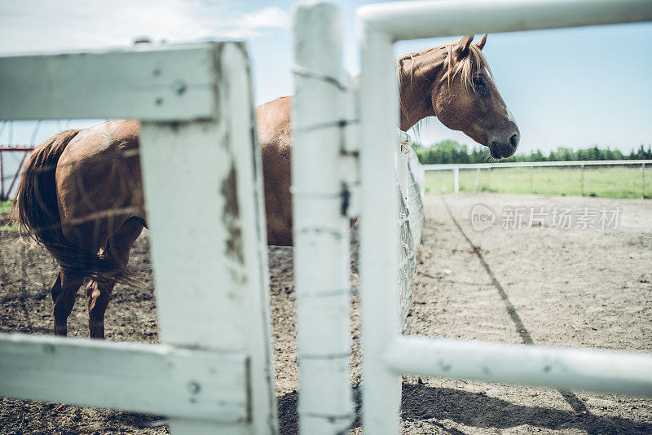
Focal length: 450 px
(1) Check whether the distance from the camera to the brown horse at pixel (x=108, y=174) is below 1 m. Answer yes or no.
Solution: no
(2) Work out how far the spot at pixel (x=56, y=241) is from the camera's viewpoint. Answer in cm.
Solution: 181.8
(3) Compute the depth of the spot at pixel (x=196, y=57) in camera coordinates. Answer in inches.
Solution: 29.3
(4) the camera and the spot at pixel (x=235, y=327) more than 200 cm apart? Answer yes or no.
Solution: no
